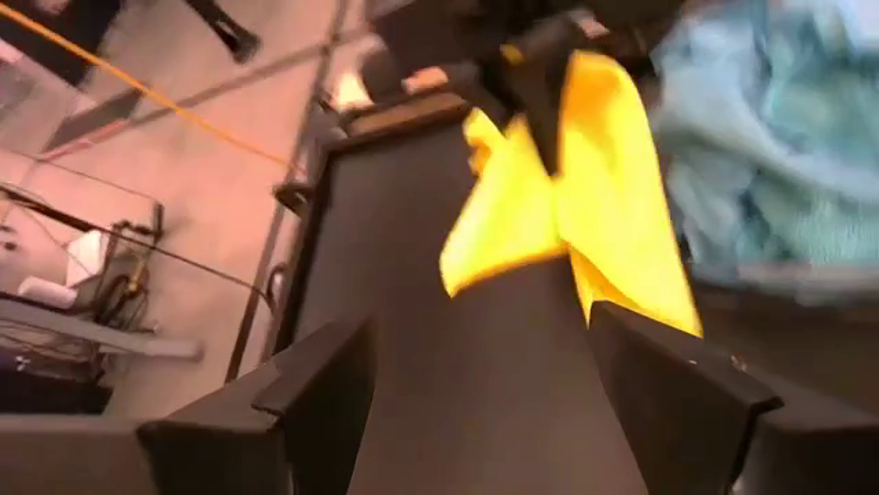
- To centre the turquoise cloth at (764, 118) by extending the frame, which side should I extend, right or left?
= right
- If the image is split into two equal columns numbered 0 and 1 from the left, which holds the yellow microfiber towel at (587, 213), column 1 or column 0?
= column 1
